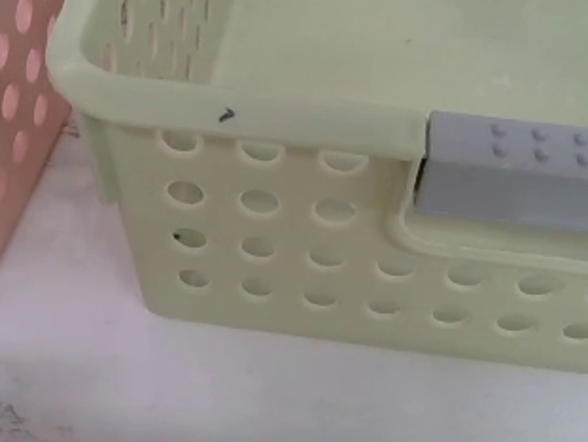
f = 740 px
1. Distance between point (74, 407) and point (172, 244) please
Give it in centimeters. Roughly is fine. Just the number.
5
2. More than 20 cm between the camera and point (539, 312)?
No
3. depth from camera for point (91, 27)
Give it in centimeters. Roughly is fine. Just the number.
13
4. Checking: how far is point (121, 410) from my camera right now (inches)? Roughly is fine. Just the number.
7
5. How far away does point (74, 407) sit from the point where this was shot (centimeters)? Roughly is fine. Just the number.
17
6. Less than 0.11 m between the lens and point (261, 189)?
No
